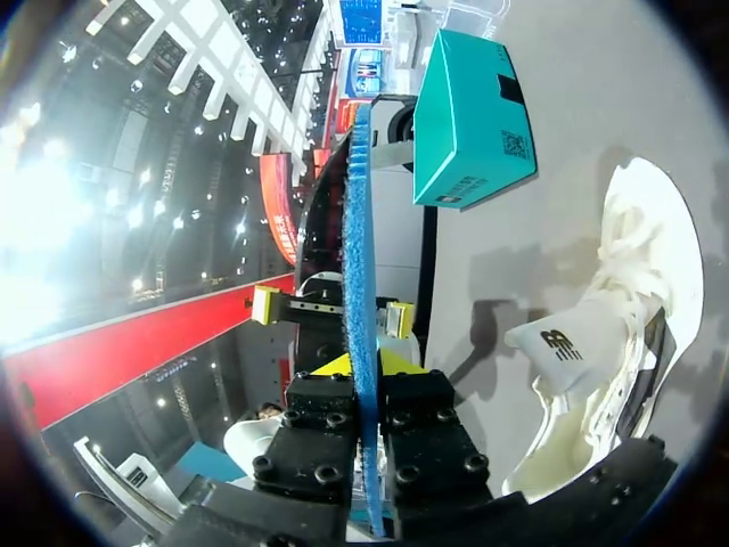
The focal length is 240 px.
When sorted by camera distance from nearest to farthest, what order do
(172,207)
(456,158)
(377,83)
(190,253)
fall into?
(456,158)
(172,207)
(190,253)
(377,83)

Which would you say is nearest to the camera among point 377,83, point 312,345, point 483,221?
point 312,345

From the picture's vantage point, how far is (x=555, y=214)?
0.821ft

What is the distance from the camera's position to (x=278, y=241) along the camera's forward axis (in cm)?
630.5

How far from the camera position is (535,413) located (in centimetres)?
23.0

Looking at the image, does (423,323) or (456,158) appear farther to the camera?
(423,323)

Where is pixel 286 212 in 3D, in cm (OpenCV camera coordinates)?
(-228.3, -136.3, 626.1)

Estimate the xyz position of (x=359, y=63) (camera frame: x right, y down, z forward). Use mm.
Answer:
(-321, -6100, 5552)

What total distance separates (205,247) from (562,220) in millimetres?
6510

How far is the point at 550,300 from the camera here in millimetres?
256

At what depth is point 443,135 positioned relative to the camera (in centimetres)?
63.2

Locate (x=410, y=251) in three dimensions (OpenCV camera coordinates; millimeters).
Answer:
(437, -118, 2568)

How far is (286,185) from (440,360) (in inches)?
257.32

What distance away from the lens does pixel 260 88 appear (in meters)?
5.241

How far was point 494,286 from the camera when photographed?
1.413 feet

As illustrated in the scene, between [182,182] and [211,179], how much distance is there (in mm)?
905

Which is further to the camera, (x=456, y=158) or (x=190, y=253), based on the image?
(x=190, y=253)

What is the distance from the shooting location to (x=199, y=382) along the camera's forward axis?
14.923ft

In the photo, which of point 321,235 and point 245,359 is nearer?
point 321,235

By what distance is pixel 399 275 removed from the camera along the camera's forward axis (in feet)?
8.443

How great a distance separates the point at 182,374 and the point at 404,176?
20.809 feet

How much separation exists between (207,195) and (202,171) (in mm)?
638

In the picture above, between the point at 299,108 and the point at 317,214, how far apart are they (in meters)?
5.752
